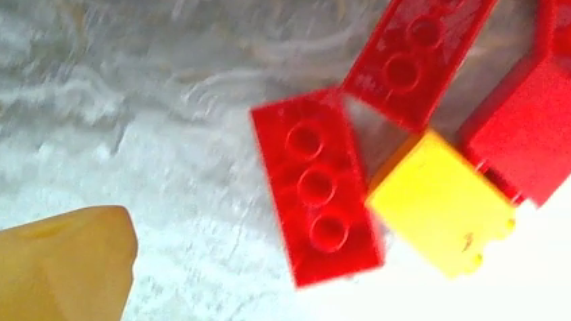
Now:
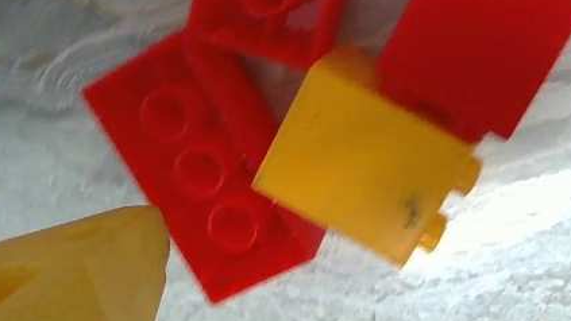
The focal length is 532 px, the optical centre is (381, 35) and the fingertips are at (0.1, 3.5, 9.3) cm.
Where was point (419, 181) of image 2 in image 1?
[477, 224]
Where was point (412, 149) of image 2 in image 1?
[477, 201]
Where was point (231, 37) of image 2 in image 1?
[366, 99]
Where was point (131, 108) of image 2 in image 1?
[281, 131]
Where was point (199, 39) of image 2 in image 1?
[343, 95]
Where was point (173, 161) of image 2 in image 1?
[300, 174]
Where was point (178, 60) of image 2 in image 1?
[324, 105]
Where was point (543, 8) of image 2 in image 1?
out of view
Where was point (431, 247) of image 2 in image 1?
[471, 271]
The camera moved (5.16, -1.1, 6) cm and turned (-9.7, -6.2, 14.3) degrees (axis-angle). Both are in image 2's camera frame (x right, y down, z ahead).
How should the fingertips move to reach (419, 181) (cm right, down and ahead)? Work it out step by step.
Same point in image 1: (477, 224)
Lens distortion: small
Corrected for the turn = (477, 224) rotated by (9.7, 6.2, -14.3) degrees = (565, 96)
Shift in x = 565 - 419 = 146 px
Pixels from centre = 565 - 381 = 184 px
Depth = (focal length * move right - pixels from centre * move ahead) / shift = (532 * 5.16 - 184 * 6) / 146 = (2745.12 - 1104) / 146 = 1641.12 / 146 = 11.2 cm
Right of the camera = (x - centre x) * depth / focal length = (419 - 381) * 11.2 / 532 = 0.8 cm
Down from the camera = (y - centre y) * depth / focal length = (181 - 35) * 11.2 / 532 = 3.1 cm
From the fingertips = (right, down, depth) - fingertips = (0.8, 3.1, 11.2) - (0.1, 3.5, 9.3) = (0.7, -0.4, 1.9) cm
If I closed now, would that point be between the fingertips? no
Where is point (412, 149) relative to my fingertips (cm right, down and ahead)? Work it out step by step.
Same point in image 1: (477, 201)
Lens distortion: small
Corrected for the turn = (477, 201) rotated by (9.7, 6.2, -14.3) degrees = (560, 75)
Shift in x = 560 - 412 = 148 px
Pixels from centre = 560 - 381 = 179 px
Depth = (focal length * move right - pixels from centre * move ahead) / shift = (532 * 5.16 - 179 * 6) / 148 = (2745.12 - 1074) / 148 = 1671.12 / 148 = 11.3 cm
Right of the camera = (x - centre x) * depth / focal length = (412 - 381) * 11.3 / 532 = 0.7 cm
Down from the camera = (y - centre y) * depth / focal length = (149 - 35) * 11.3 / 532 = 2.4 cm
From the fingertips = (right, down, depth) - fingertips = (0.7, 2.4, 11.3) - (0.1, 3.5, 9.3) = (0.6, -1.1, 2.0) cm
If I closed now, would that point be between the fingertips? no
